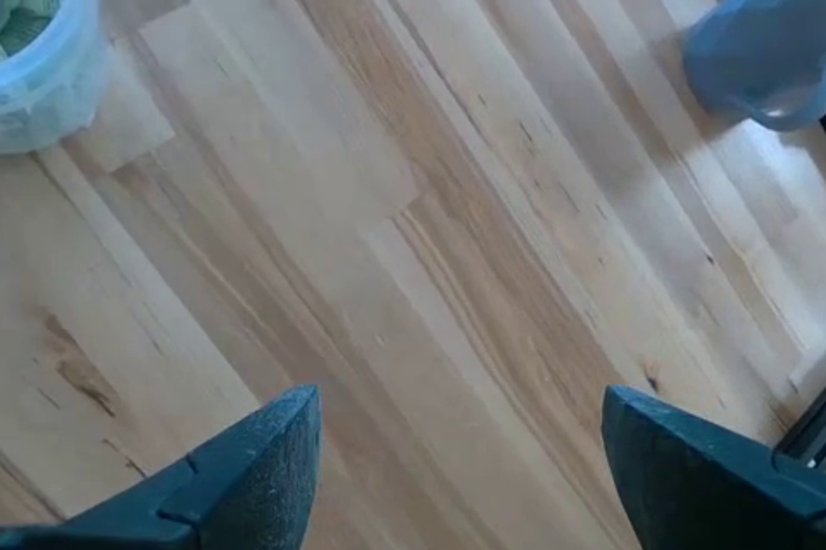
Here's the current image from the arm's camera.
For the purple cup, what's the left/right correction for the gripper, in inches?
7.5 inches right.
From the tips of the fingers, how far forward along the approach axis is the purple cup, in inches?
8.7 inches.
